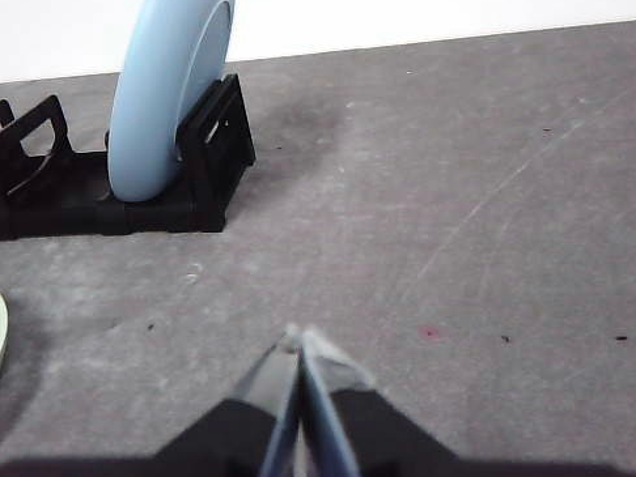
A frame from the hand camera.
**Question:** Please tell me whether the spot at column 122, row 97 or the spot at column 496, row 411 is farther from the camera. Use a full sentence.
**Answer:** Out of the spot at column 122, row 97 and the spot at column 496, row 411, the one further from the camera is the spot at column 122, row 97.

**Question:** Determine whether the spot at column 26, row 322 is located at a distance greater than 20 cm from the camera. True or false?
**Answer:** True.

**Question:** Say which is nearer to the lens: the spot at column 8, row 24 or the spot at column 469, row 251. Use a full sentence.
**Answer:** In this photo, of the spot at column 8, row 24 and the spot at column 469, row 251, the one closer to the camera is the spot at column 469, row 251.

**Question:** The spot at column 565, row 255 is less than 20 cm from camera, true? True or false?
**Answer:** False.

